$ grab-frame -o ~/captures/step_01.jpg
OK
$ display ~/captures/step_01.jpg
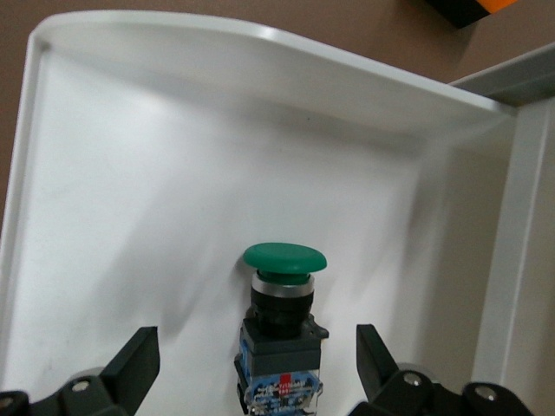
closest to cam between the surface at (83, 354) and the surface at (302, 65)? The surface at (302, 65).
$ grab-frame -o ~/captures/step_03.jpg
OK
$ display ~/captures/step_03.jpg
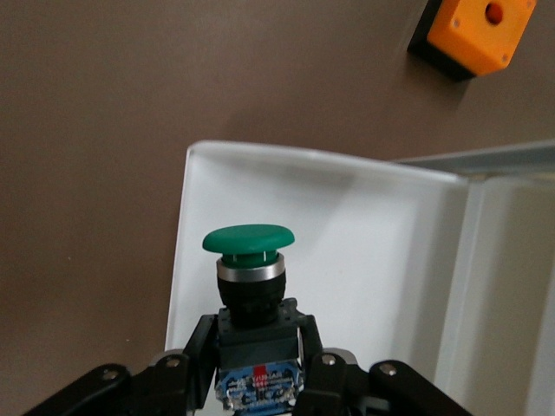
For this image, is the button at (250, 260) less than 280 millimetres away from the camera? Yes.
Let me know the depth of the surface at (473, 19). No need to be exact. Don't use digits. Three hundred eight millimetres.
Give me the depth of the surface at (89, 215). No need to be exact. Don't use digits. Three hundred five millimetres.
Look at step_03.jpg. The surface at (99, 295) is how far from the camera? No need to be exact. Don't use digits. Three hundred fifteen millimetres.
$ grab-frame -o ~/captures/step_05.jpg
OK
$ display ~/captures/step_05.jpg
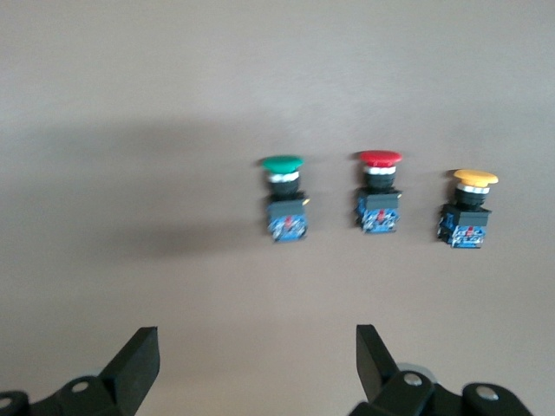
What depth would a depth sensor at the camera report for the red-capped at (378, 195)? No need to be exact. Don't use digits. Three hundred seventeen millimetres.
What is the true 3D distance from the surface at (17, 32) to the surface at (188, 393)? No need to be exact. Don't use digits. Three hundred ninety-one millimetres.
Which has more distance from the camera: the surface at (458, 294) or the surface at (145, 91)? The surface at (458, 294).
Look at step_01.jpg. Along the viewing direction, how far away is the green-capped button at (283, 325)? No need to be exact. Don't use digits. One hundred fifty-seven millimetres.
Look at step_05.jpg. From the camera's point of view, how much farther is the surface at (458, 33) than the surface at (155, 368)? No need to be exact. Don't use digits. One hundred sixty-five millimetres.
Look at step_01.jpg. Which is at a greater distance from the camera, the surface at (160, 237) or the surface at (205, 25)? The surface at (160, 237).
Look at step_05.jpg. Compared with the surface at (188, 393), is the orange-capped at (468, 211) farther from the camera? No.
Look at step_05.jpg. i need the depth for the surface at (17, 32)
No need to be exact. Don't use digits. Two hundred seventy-six millimetres.
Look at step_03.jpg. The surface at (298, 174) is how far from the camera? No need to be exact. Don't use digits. Two hundred seventy-five millimetres.
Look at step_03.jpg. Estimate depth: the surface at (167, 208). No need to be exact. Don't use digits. Three hundred twenty-two millimetres.
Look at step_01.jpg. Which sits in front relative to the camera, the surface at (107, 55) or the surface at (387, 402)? The surface at (387, 402).
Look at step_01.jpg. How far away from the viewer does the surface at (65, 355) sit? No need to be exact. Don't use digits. One hundred fifty-four millimetres.
